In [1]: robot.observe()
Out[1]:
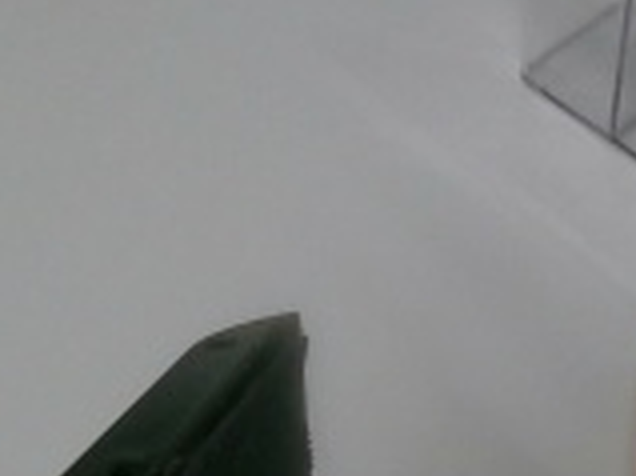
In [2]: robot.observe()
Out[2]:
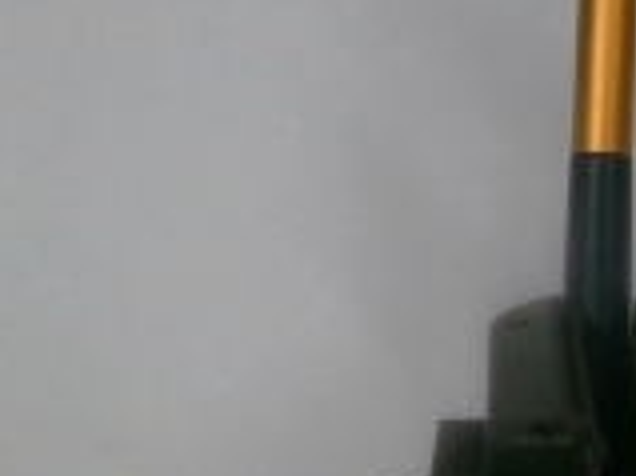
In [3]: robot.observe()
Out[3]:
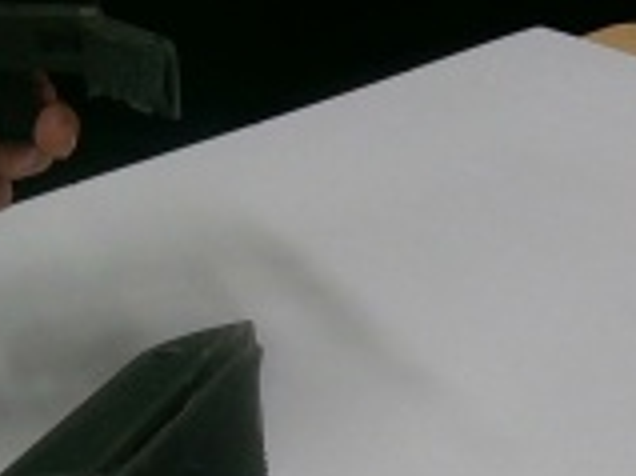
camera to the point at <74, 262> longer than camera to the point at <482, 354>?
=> yes
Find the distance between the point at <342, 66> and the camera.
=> 137.7 cm
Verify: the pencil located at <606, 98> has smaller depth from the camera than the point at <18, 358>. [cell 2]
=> yes
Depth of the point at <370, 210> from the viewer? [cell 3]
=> 49.5 cm
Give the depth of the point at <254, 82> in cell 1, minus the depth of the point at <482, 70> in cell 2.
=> 13.3 cm
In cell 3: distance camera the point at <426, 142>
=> 55.6 cm
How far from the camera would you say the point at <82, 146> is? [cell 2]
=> 18.7 cm
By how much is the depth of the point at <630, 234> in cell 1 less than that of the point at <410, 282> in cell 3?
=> 18.1 cm
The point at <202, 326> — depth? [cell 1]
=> 24.6 cm
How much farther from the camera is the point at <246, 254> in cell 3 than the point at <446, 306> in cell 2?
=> 31.9 cm
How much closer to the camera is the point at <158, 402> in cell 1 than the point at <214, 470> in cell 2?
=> 8.2 cm
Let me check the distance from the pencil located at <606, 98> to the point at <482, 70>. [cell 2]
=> 9.1 cm
